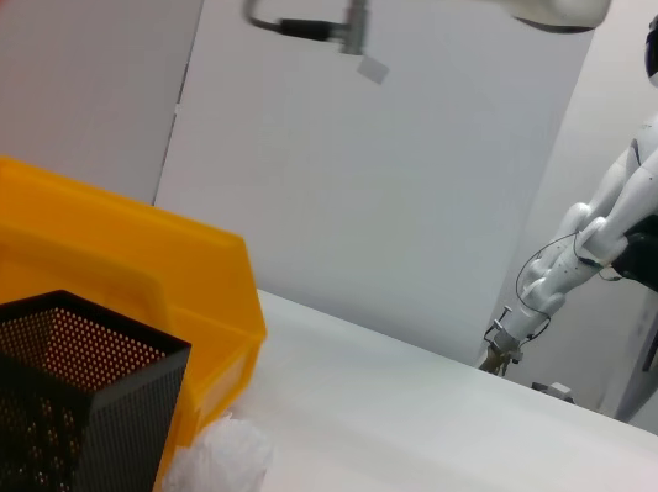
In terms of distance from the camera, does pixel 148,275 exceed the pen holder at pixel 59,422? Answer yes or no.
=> yes
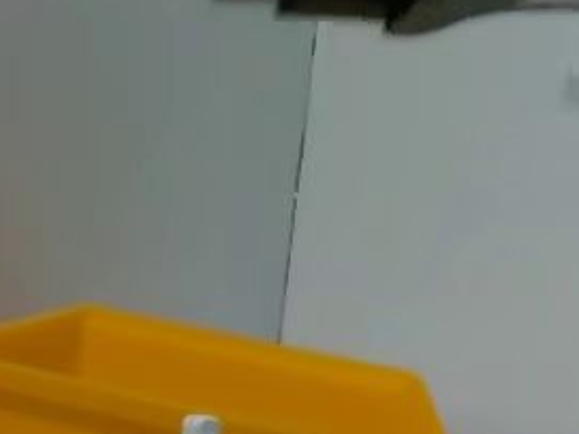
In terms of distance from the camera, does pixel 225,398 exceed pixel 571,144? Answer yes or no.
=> no
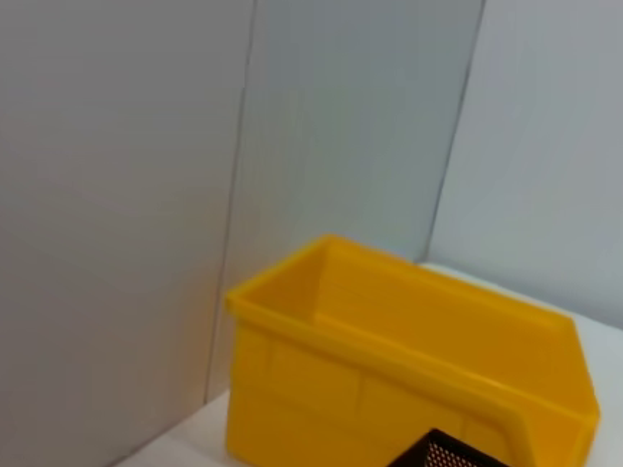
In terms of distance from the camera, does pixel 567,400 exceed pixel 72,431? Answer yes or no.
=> yes
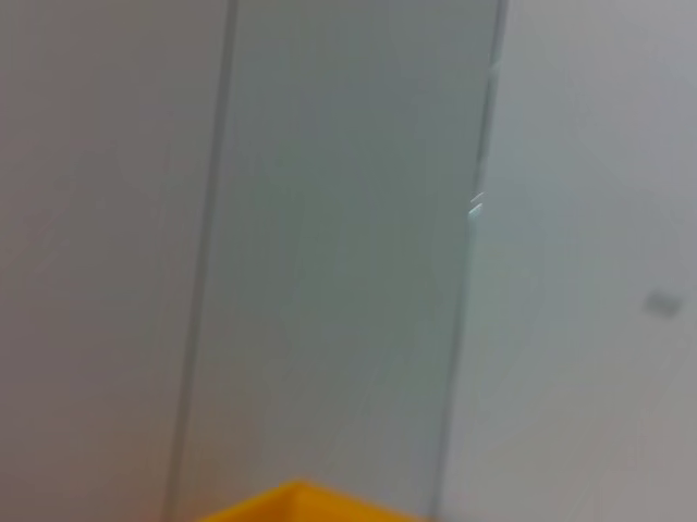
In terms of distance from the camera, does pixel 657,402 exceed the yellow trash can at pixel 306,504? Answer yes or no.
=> yes
